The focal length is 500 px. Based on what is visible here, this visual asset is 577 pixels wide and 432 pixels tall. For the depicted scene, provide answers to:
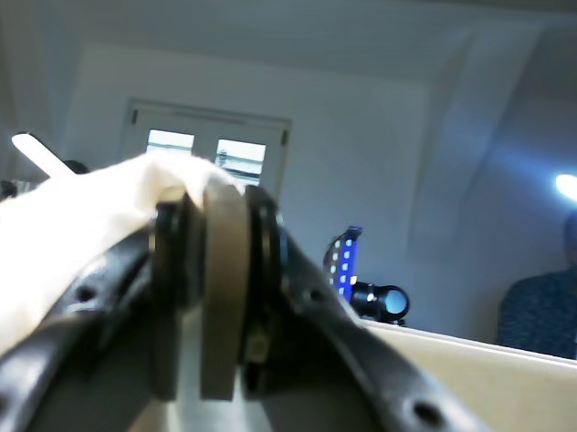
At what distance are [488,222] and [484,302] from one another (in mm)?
392

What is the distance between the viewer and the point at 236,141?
260.5 centimetres

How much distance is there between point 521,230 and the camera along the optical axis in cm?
259.9

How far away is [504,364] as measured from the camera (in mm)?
507

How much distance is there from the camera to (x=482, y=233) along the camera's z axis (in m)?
2.601

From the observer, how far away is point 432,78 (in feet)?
8.630

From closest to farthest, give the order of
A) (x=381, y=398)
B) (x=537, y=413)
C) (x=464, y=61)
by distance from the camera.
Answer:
(x=381, y=398) → (x=537, y=413) → (x=464, y=61)

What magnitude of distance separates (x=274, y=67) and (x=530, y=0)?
47.74 inches

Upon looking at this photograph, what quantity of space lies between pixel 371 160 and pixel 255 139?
595 millimetres

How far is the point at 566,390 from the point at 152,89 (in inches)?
96.47

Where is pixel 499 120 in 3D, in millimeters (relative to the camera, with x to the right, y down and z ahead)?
(993, -451, 2590)

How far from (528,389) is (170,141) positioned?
7.609ft

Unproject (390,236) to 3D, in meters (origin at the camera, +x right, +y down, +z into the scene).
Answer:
(0.496, 0.109, 2.603)

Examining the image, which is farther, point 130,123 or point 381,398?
point 130,123

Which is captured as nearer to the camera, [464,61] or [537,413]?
[537,413]

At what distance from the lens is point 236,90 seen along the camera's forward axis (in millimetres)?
2602

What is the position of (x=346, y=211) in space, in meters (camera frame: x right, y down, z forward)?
(0.280, -0.016, 2.603)

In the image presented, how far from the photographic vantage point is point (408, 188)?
8.558 ft

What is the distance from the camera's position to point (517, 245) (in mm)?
2599

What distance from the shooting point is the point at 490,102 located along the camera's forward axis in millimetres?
2585

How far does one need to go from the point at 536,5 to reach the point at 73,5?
7.455ft

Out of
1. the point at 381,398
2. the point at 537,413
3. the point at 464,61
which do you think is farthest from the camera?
the point at 464,61
